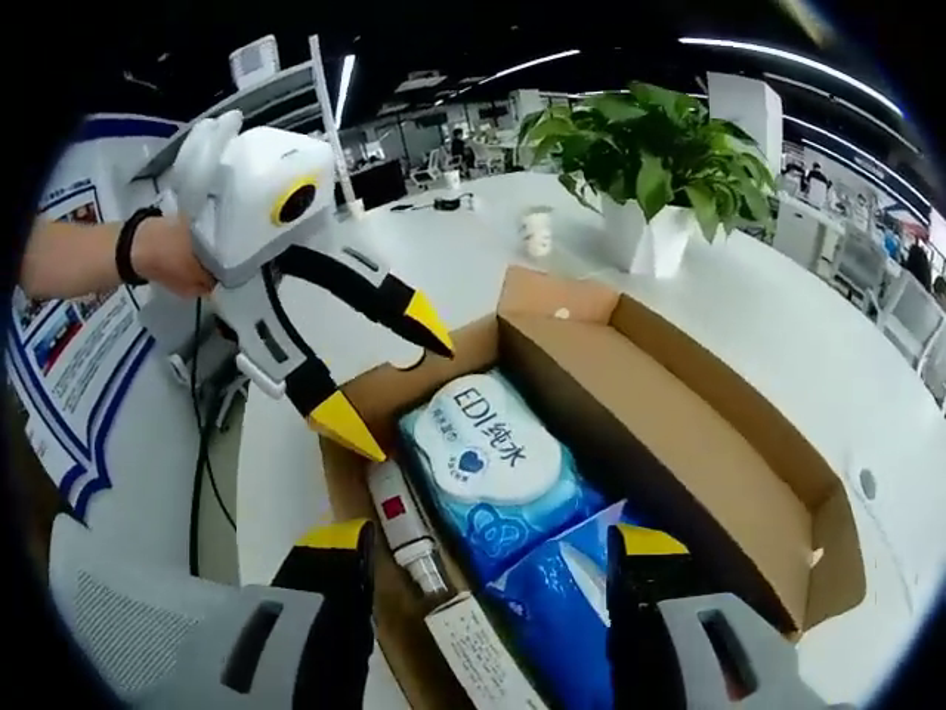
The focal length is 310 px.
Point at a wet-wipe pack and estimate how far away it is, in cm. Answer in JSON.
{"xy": [507, 488], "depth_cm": 16.2}
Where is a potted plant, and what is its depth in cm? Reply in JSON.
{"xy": [665, 151], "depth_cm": 26.3}
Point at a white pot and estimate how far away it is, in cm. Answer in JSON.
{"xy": [648, 250], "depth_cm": 39.5}
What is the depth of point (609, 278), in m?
0.434
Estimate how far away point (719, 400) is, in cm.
21.7
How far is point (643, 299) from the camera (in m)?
0.385
